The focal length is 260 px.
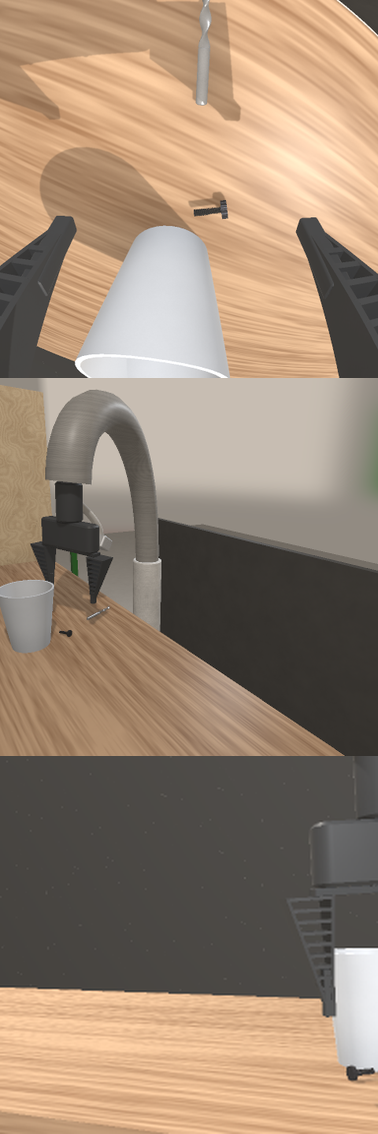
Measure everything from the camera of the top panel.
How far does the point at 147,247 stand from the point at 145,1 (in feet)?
0.471

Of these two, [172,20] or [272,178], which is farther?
[272,178]

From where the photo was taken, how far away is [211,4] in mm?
108

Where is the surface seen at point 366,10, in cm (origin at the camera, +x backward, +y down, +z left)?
(-60.2, -60.3, -60.7)

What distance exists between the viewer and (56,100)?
137 millimetres

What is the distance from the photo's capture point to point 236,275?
0.210 metres

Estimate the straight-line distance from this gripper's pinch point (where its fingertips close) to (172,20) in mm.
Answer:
101

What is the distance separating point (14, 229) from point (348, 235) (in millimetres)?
286

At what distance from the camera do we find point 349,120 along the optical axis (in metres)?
0.136

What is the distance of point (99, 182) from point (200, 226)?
2.99 inches

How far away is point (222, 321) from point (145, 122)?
0.710 feet

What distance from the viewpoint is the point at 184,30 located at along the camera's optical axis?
11.6 cm

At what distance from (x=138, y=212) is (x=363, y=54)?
0.580 ft

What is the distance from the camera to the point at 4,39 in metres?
0.114

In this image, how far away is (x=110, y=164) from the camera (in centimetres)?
15.9

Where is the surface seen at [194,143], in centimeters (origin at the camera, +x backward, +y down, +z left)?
(-15.0, -2.6, -0.3)

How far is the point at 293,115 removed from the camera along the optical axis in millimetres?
138

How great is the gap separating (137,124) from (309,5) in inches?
4.62

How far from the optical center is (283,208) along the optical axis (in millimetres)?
172

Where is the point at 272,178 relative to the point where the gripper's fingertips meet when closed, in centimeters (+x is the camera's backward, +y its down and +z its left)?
(-5.7, -2.2, -5.3)

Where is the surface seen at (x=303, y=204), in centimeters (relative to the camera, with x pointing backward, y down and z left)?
(-16.9, 1.1, -7.9)
